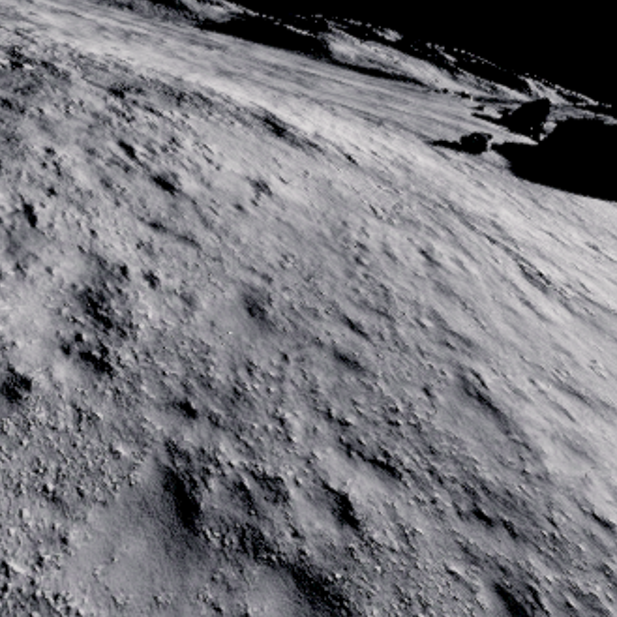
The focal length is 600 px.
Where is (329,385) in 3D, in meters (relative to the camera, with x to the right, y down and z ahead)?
(0.32, 1.12, 9.53)

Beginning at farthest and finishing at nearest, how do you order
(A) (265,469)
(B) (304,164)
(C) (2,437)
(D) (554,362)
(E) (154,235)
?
(B) (304,164) > (D) (554,362) > (E) (154,235) > (A) (265,469) > (C) (2,437)

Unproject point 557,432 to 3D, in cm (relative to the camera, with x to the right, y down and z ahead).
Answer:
(433, 207, 1079)

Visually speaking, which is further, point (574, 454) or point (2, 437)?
point (574, 454)

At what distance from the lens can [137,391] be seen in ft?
26.6

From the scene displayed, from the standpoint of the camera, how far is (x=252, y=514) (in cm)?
720

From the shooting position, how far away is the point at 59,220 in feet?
34.8

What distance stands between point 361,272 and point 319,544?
721 cm

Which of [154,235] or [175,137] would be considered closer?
[154,235]

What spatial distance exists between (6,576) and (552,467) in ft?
25.0

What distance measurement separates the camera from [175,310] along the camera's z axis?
384 inches

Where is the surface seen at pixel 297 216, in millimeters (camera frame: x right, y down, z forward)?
(-283, -2379, 14982)

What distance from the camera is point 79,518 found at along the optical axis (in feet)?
21.3

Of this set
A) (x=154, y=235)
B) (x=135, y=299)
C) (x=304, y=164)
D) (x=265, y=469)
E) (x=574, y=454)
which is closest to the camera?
(x=265, y=469)

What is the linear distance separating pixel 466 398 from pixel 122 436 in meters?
5.78

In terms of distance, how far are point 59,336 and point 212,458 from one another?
108 inches

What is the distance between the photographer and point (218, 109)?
23271 mm

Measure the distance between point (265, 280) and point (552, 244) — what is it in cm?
1624

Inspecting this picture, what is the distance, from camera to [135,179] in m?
13.4

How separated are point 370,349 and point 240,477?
12.9 ft

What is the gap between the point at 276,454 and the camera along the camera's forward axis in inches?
316

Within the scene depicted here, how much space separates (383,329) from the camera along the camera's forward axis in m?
11.6

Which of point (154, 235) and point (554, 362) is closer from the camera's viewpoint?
point (154, 235)
